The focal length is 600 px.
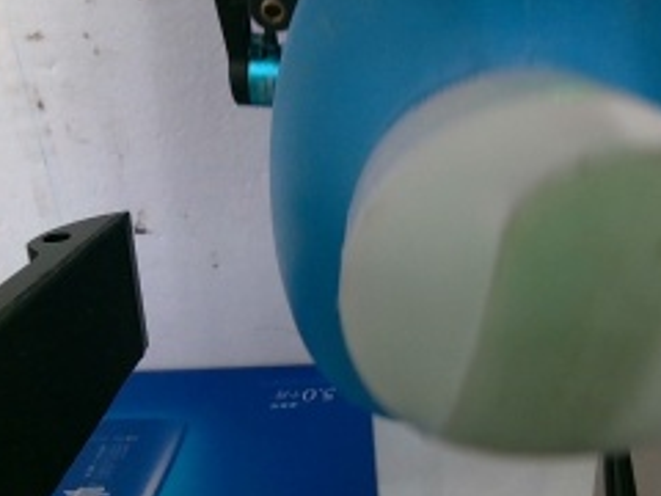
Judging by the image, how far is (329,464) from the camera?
0.269m

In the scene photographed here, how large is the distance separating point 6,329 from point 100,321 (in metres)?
0.019

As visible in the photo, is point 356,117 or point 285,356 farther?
point 285,356

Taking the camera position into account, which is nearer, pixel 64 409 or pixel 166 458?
pixel 64 409

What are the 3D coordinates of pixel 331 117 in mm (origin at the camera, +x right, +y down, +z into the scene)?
(0, -22, 101)

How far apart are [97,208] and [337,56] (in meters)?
0.241

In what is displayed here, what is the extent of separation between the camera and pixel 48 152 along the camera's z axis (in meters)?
0.297

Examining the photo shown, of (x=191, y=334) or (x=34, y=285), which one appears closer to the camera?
(x=34, y=285)

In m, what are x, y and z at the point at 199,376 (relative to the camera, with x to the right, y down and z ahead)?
(-0.071, 0.070, 0.335)

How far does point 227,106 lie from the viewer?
0.939 ft

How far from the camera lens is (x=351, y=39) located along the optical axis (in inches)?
3.48

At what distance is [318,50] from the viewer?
0.336ft

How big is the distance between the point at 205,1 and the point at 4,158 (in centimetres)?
12.6

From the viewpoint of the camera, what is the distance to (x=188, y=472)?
26.9 centimetres

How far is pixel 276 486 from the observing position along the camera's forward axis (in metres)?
0.259

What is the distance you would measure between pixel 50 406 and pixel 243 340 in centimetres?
25.9

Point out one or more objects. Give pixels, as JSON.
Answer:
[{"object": "cap", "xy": [546, 290]}]

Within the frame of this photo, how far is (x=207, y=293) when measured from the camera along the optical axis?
323 mm
